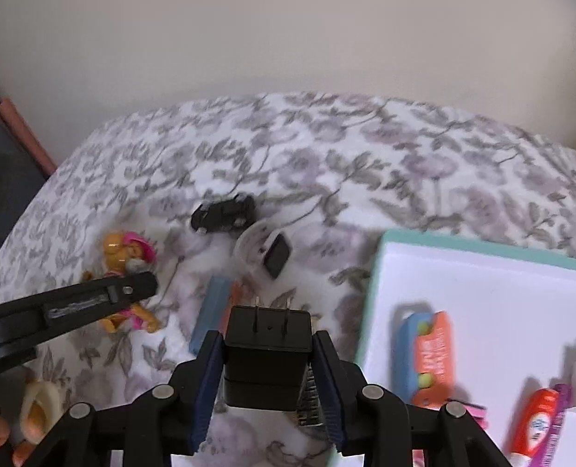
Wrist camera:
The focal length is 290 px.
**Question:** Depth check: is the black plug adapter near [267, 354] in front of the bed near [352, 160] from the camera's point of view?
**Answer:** yes

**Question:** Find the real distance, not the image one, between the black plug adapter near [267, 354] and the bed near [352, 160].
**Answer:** 26.9 centimetres

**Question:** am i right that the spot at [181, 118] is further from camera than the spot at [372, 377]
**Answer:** yes

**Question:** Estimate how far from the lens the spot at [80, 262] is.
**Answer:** 32.4 centimetres

